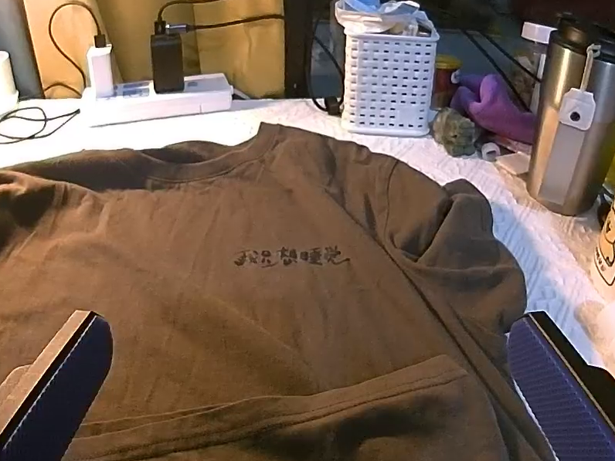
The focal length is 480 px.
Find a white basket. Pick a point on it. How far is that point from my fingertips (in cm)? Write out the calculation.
Where the fingertips would meet: pixel (317, 306), depth ≈ 12.9 cm
White basket: pixel (389, 71), depth ≈ 49.4 cm
Forward = object depth - fingertip depth = 49.4 - 12.9 = 36.5 cm
Right of the fingertips ≈ 8.0 cm
Down from the fingertips ≈ -14.9 cm
Distance = √(forward² + right² + down²) = √(36.5² + 8.0² + (-14.9)²) = 40.2 cm
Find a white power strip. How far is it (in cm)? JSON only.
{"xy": [208, 93], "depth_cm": 57.0}
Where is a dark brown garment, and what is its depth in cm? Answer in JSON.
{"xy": [307, 455], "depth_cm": 20.6}
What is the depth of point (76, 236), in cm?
35.1
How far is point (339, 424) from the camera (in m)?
0.215
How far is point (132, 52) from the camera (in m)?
0.576
